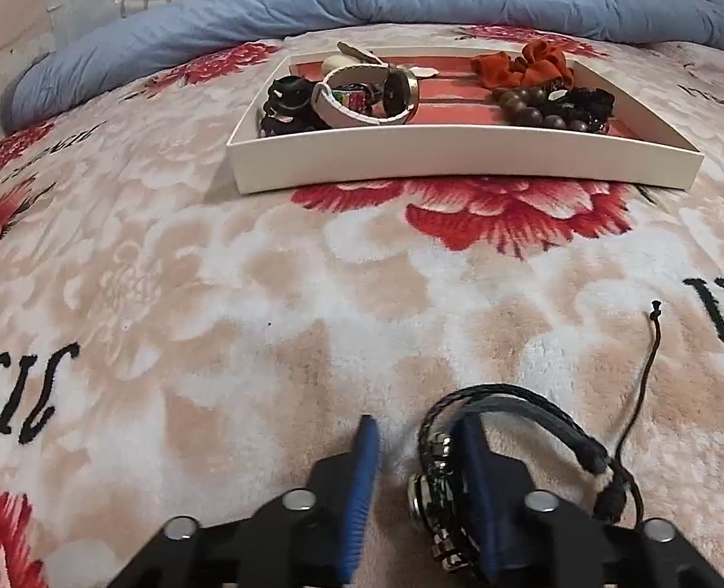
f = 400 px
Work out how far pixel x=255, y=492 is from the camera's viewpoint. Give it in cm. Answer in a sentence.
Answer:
From where the picture was taken, pixel x=255, y=492 is about 11.3 centimeters away.
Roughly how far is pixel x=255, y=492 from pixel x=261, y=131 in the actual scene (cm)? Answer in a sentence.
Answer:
Measured point to point, pixel x=255, y=492 and pixel x=261, y=131 are 25.2 centimeters apart.
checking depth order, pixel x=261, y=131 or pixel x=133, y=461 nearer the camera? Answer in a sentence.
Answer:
Looking at pixel x=261, y=131 and pixel x=133, y=461, the camera sits closer to pixel x=133, y=461.
